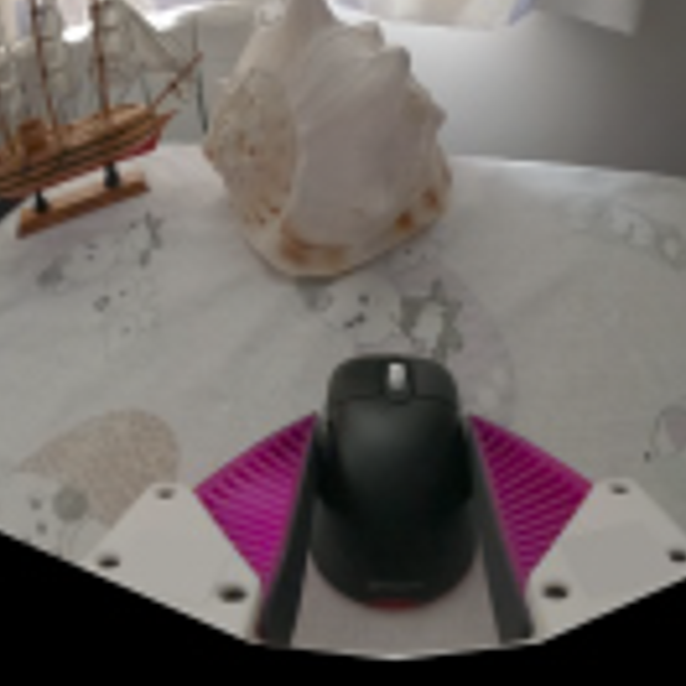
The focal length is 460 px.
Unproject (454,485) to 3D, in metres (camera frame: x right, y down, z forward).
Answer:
(0.034, 0.047, 0.139)

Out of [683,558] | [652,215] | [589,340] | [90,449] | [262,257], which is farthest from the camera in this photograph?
[652,215]

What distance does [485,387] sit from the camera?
234 millimetres

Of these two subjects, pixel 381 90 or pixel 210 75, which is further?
pixel 210 75

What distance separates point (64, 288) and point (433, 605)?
0.960 feet

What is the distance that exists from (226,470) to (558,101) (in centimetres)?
64.7

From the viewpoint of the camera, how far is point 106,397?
22.6 cm

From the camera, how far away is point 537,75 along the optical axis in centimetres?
50.5

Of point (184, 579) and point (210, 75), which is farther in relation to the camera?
point (210, 75)

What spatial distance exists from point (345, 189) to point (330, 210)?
0.055 ft

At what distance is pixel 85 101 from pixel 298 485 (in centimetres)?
33.4

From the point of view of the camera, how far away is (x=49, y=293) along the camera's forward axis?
0.273 meters

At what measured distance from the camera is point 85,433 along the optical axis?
0.210 meters

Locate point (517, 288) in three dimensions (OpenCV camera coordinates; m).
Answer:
(0.114, -0.033, 0.282)

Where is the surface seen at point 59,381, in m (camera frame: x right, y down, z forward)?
(-0.167, 0.032, 0.229)

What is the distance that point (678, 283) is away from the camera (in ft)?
0.914

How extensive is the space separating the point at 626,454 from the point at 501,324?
0.109 m

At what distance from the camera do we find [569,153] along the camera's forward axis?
0.587m

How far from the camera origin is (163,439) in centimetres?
21.3

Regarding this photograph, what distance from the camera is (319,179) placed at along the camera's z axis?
0.833ft

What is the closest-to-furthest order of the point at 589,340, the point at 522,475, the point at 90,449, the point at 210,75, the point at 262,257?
the point at 522,475 → the point at 90,449 → the point at 589,340 → the point at 262,257 → the point at 210,75

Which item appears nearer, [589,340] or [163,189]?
[589,340]

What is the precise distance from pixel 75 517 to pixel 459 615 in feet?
0.581
